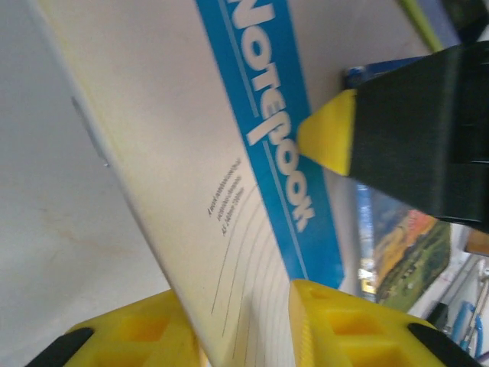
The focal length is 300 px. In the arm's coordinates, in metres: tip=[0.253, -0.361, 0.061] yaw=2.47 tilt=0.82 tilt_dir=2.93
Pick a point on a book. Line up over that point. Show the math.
Book: at (194, 92)
Spot straight below the gripper: (182, 262)
Offset right in the image ≈ 0.006 m
Offset up in the image ≈ 0.068 m
Image right, in the arm's axes = (cos(yaw), sin(yaw)) = (cos(2.47), sin(2.47)) = (-0.783, 0.622)
Image up, in the arm's axes = (-sin(yaw), cos(yaw)) = (-0.622, -0.783)
Move = offset right × image right + offset up × image up = 0.006 × (-0.783, 0.622) + 0.068 × (-0.622, -0.783) = (-0.047, -0.050) m
Target = tip + move = (0.253, -0.361) + (-0.047, -0.050) = (0.206, -0.411) m
Distance to move = √((-0.047)² + (-0.050)²) = 0.069 m
Lined up already (within 0.02 m)? 0.069 ≥ 0.02, so no
